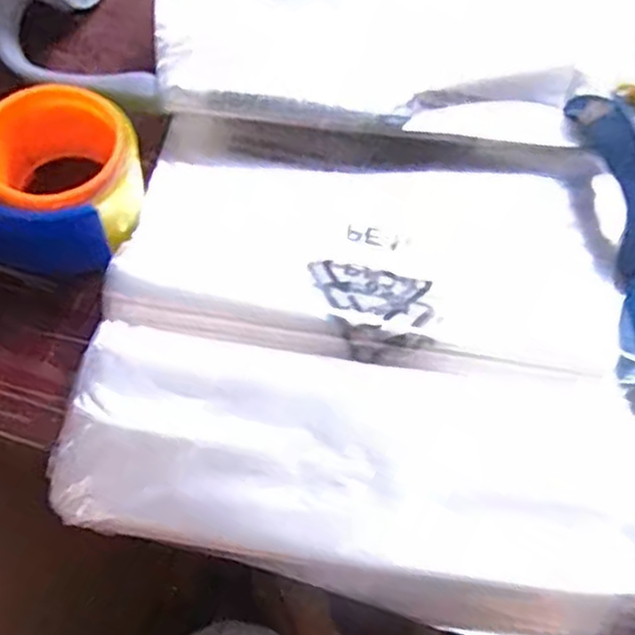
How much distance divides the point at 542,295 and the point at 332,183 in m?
0.150

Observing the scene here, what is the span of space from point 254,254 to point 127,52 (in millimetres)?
230

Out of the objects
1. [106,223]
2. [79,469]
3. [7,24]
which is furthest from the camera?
[7,24]

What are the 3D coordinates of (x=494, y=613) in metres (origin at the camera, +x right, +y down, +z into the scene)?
(0.093, 0.157, 0.360)

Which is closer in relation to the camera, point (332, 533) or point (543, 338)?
point (332, 533)

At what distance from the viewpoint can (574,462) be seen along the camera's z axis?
0.378m

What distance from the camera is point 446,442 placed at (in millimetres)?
378

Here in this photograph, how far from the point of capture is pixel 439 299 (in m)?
0.421

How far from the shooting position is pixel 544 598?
14.03 inches

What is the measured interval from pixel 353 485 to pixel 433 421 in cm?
5.6

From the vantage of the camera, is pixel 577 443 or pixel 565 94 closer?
pixel 577 443

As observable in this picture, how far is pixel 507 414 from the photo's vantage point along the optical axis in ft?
1.259

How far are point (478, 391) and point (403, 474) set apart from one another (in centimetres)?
6.2

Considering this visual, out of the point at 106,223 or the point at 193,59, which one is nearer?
the point at 106,223

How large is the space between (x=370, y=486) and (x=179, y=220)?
19.7 centimetres

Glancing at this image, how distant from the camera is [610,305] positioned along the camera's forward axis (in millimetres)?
440

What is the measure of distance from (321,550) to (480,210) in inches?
9.51

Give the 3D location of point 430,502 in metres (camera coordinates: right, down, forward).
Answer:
(0.060, 0.100, 0.370)

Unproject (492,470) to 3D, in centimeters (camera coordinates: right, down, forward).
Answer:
(9.3, 8.3, 37.2)

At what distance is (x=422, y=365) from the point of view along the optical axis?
1.295 ft

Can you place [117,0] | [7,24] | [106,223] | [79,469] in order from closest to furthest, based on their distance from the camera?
[79,469] → [106,223] → [7,24] → [117,0]

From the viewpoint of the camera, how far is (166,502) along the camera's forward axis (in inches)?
14.35

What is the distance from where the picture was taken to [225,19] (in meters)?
0.504
